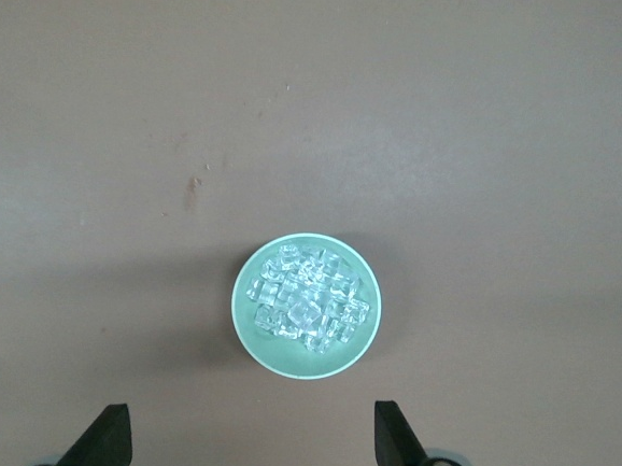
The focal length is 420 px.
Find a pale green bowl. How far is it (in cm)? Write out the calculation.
Position in the image: (283, 356)
Endpoints: (231, 306), (380, 306)
Apparent size = 380 − 231 = 149 px
Real size ≈ 13.5 cm
Distance = focal length × real size ÷ apparent size = 420 × 13.5 ÷ 149 = 38.1 cm
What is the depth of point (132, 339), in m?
0.445
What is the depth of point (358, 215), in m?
0.418
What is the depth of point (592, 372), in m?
0.422
